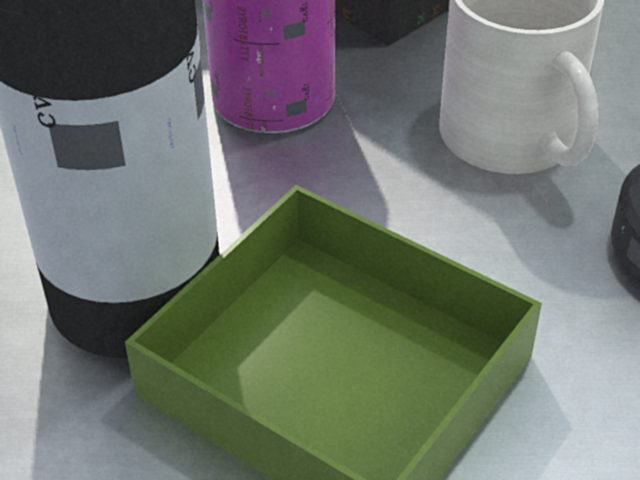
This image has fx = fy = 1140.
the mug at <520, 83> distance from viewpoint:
59.4 centimetres
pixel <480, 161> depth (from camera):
63.9 centimetres
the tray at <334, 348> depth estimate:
54.5 centimetres
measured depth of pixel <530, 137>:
62.0 centimetres
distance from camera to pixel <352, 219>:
56.0 centimetres
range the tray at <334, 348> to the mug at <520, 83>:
17.3 centimetres
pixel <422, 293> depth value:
56.2 centimetres
